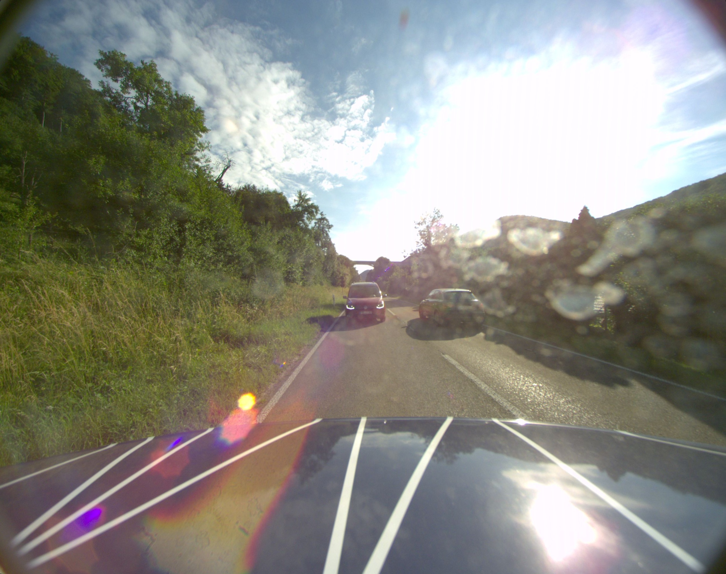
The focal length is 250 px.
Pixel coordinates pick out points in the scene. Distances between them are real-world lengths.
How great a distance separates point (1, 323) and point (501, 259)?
17717 millimetres

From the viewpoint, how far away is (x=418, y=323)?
36.9 feet

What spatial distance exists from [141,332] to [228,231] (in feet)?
27.9

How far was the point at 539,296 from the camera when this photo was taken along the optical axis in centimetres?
1223

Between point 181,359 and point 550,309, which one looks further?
point 550,309

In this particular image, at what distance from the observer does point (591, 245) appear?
30.3 ft

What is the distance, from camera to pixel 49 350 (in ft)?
11.0

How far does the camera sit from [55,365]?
3.30 meters

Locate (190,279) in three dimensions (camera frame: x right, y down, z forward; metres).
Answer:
(-5.63, -0.33, 8.25)

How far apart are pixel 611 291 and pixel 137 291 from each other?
43.9 ft

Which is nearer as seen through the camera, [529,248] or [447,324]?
[447,324]

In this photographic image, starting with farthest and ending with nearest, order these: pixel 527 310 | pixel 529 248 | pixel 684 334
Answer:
pixel 527 310 > pixel 529 248 > pixel 684 334

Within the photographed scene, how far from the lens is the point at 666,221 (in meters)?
6.75

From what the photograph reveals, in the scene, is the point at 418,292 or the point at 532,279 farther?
the point at 418,292

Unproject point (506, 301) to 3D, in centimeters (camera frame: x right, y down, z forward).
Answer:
(824, 67, 1478)

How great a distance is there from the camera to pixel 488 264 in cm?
1659

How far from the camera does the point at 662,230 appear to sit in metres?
6.81

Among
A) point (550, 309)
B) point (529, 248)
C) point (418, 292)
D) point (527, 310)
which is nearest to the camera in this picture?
point (550, 309)

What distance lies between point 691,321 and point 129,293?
575 inches

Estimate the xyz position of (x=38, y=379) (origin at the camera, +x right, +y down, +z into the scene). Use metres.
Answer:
(-3.68, 1.00, 2.88)

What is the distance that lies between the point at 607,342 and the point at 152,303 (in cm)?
1364

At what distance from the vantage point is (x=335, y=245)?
42.4 meters

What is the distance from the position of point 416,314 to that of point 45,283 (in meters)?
13.7
